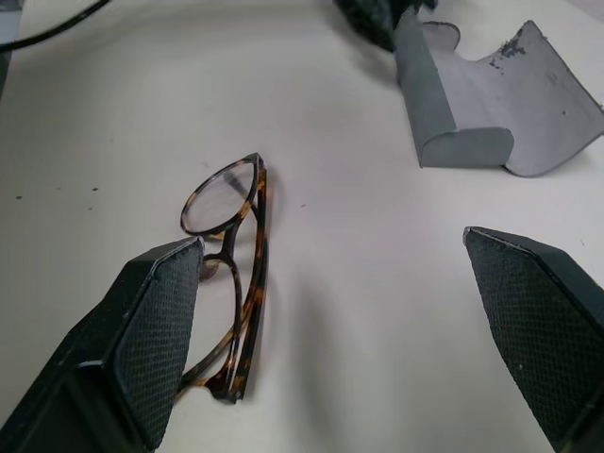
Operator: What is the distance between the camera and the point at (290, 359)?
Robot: About 15.9 cm.
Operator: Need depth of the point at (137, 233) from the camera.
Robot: About 19.1 cm.
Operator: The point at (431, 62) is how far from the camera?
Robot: About 25.9 cm.
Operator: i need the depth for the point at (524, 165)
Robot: About 25.1 cm.
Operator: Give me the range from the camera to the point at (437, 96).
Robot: About 24.1 cm.
